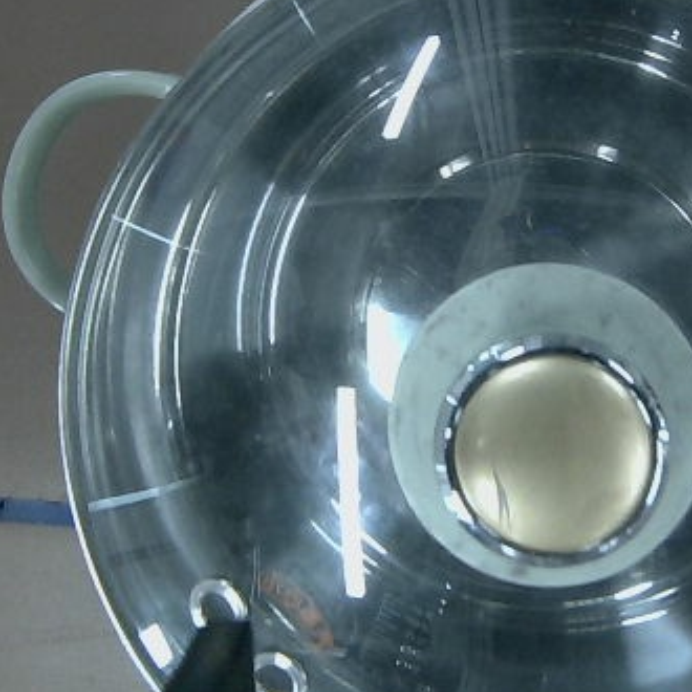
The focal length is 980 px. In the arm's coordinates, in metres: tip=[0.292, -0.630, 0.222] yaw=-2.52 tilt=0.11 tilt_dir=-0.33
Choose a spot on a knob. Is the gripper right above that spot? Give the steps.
Knob: pixel (550, 447)
Going straight down, the gripper lands at: (543, 578)
Error right in the image ≈ 0.002 m
Error up in the image ≈ 0.025 m
Image right, in the arm's axes = (cos(yaw), sin(yaw)) = (cos(-2.52), sin(-2.52)) = (-0.813, -0.582)
Image up, in the arm's axes = (-sin(yaw), cos(yaw)) = (0.582, -0.813)
Move = error right * image right + error up * image up = 0.002 * (-0.813, -0.582) + 0.025 * (0.582, -0.813) = (0.013, -0.021) m
New position = tip + move = (0.292, -0.630) + (0.013, -0.021) = (0.305, -0.651) m
Distance to move = sqrt(0.013^2 + (-0.021)^2) = 0.025 m
Lined up (within 0.02 m)? 0.025 >= 0.02, so no
